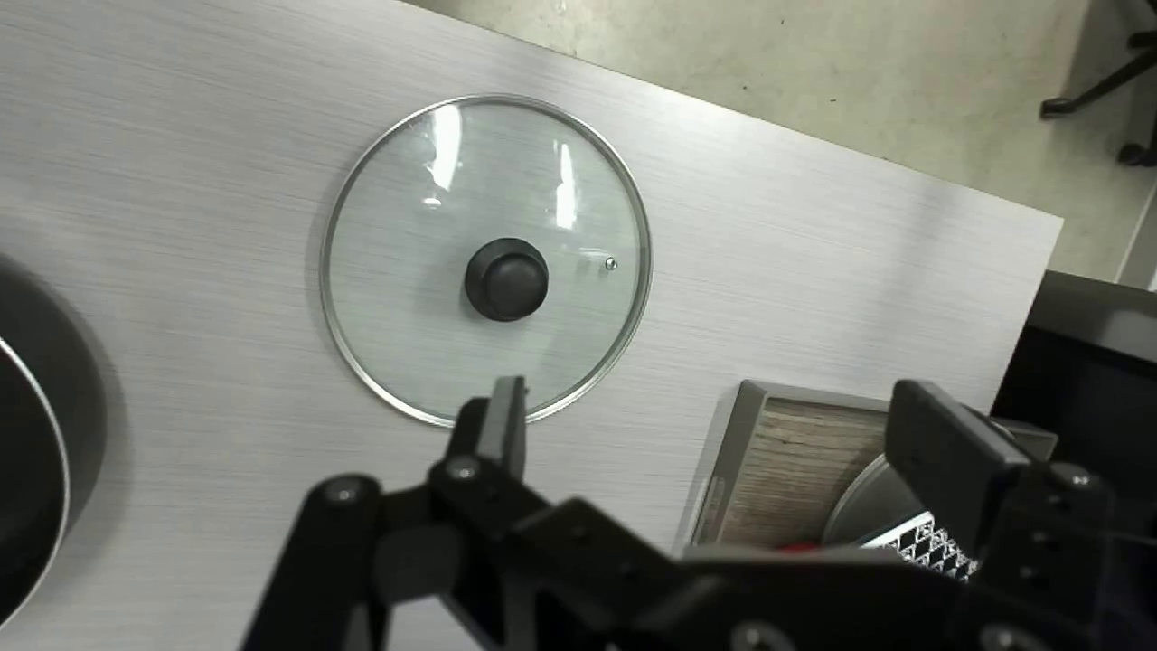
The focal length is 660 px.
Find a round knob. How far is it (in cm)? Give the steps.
Position in the image: (508, 277)
Edge pixels: (465, 279), (548, 279)
Size in pixels = 548 - 465 = 83 px
Real size ~ 5.8 cm
Depth = focal length * real size / size in pixels = 660 * 5.8 / 83 = 46.1 cm
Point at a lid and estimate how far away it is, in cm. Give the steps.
Position in the image: (488, 245)
Edge pixels: (321, 269), (650, 248)
Size in pixels = sqrt((650 - 321)**2 + (269 - 248)**2) = 330 px
Real size ~ 24.4 cm
Depth = focal length * real size / size in pixels = 660 * 24.4 / 330 = 48.8 cm
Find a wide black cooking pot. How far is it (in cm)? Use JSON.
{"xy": [50, 378], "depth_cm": 34.6}
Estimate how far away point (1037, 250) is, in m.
0.670
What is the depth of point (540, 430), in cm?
54.0
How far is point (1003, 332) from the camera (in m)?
0.686
